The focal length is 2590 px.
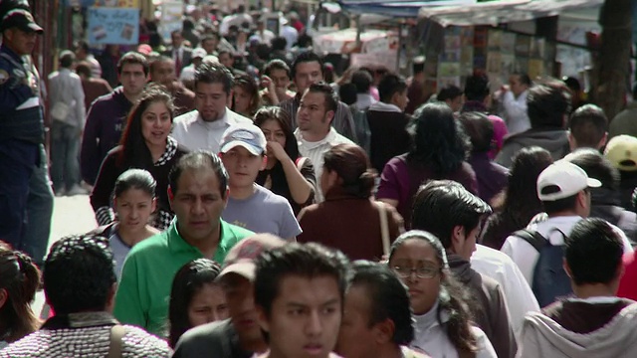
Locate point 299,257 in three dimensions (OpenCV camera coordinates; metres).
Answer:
(-0.05, 0.21, 7.05)

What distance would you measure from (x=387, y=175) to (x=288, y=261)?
8.56m

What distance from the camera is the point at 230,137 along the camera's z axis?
45.3ft

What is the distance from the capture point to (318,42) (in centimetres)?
6562

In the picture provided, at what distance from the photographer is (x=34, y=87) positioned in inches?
821

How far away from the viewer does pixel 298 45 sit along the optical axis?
59.1 metres

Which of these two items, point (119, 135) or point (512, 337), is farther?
point (119, 135)

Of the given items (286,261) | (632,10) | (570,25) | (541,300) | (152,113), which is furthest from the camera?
(570,25)

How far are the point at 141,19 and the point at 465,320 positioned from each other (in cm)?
4794

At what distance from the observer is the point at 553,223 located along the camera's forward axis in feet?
40.9

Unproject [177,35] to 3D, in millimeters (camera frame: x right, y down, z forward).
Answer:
(-2765, -2823, 50844)

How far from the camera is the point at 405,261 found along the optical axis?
9.62 metres

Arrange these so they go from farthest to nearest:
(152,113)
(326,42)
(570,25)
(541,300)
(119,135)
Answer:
1. (326,42)
2. (570,25)
3. (119,135)
4. (152,113)
5. (541,300)

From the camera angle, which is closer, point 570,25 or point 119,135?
point 119,135

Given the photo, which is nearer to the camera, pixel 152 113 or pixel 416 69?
pixel 152 113

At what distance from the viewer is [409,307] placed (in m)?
8.34

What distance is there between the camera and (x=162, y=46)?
5316 centimetres

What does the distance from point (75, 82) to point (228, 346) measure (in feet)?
90.3

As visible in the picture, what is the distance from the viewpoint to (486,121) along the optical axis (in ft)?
58.0

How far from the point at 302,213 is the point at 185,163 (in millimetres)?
2575

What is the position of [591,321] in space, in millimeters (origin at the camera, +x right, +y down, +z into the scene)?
(1005, 525, 9523)

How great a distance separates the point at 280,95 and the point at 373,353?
16898mm

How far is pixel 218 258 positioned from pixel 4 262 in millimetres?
1097
